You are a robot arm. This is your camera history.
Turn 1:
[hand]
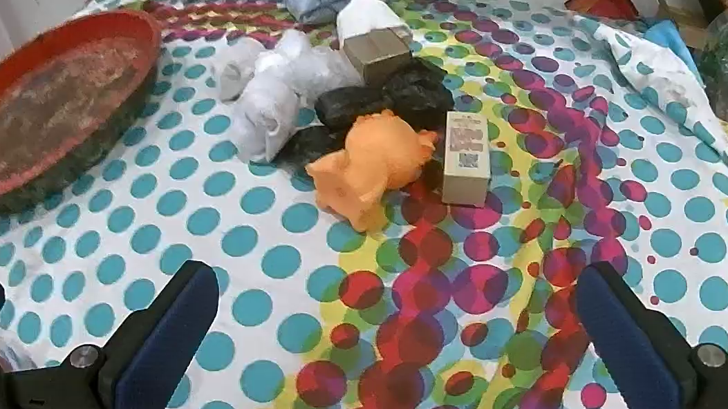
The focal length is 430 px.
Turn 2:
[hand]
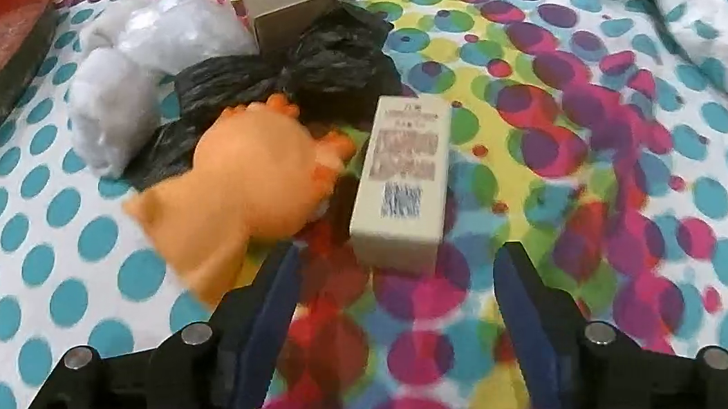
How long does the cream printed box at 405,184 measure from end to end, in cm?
Roughly 6.6 cm

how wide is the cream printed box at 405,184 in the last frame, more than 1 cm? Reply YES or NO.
YES

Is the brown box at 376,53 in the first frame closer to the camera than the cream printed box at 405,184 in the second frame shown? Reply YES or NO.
NO

